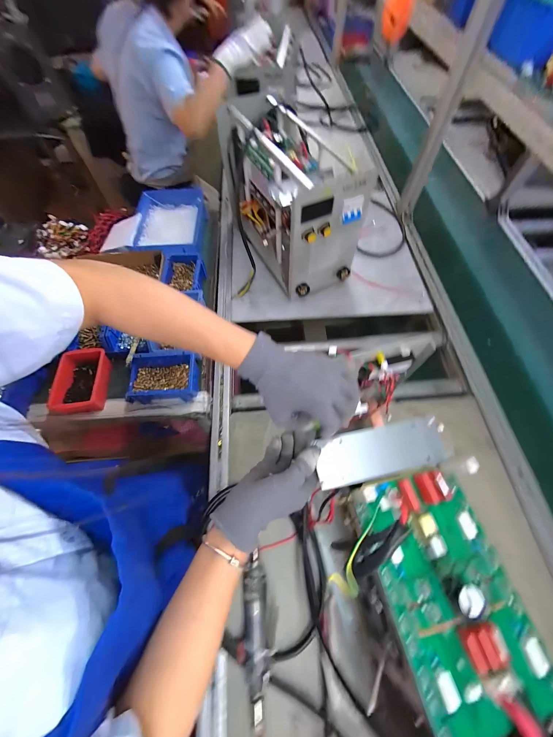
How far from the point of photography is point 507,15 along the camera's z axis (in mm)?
566

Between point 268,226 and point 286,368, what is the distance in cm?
69.2

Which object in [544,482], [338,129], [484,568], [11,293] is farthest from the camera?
[338,129]

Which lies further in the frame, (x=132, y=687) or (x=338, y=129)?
(x=338, y=129)

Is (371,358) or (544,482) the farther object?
(544,482)

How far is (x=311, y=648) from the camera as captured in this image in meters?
0.441

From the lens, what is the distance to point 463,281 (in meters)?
0.880

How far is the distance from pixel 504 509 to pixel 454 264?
0.742 m

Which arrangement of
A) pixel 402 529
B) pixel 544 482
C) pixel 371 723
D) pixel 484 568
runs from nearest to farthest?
pixel 402 529
pixel 484 568
pixel 371 723
pixel 544 482

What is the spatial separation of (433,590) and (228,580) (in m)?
0.214

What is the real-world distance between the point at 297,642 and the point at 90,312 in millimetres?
590

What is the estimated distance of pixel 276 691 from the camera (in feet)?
1.404

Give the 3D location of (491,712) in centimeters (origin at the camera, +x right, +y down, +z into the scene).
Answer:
(19.7, 31.5, 24.5)

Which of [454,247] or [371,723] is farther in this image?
[454,247]

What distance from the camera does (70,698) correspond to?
6.34 inches

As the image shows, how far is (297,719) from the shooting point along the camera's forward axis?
0.408 metres

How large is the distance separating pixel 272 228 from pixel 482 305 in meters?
0.716

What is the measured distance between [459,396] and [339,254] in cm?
47.6

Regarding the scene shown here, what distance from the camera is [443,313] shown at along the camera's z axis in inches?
31.09

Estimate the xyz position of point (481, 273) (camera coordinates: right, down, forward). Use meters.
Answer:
(0.678, -0.313, 0.883)

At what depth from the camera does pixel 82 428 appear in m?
0.609

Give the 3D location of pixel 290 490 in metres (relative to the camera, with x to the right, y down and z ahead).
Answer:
(0.018, 0.149, 0.326)

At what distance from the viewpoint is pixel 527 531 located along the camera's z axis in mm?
538
